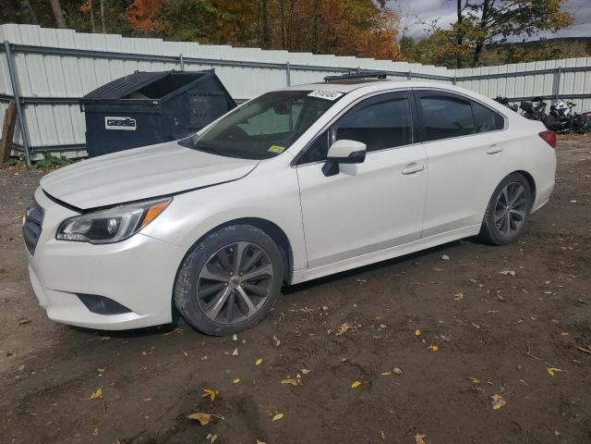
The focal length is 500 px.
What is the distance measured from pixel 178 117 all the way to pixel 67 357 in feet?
16.5

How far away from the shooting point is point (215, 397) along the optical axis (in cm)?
271

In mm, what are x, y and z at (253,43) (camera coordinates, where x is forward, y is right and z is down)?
(23500, -1988, -8410)

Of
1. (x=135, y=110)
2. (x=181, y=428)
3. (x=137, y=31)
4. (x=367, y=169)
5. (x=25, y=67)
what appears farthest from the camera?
(x=137, y=31)

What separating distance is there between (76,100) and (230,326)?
8468 mm

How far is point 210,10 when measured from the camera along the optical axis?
20.6 metres

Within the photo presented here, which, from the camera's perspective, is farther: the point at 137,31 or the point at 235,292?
the point at 137,31

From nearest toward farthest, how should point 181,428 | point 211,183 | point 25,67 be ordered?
1. point 181,428
2. point 211,183
3. point 25,67

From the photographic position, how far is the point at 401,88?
4.18 meters

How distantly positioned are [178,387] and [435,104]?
313cm

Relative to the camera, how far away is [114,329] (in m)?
3.04

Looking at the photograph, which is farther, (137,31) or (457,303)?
(137,31)

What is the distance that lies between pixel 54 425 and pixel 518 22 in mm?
27889

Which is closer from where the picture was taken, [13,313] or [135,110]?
[13,313]

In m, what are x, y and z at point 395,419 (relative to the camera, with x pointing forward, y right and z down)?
(2.52, 0.51, 1.00)

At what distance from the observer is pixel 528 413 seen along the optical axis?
2.54 meters

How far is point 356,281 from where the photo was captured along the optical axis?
423 cm

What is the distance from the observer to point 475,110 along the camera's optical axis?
4652 mm

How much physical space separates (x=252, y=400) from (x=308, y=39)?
2478 cm

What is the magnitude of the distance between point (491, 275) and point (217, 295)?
2.49 metres

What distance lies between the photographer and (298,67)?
13891 mm

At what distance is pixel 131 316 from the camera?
118 inches

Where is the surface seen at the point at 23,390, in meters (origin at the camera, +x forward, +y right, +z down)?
(2.83, -1.55, 0.96)
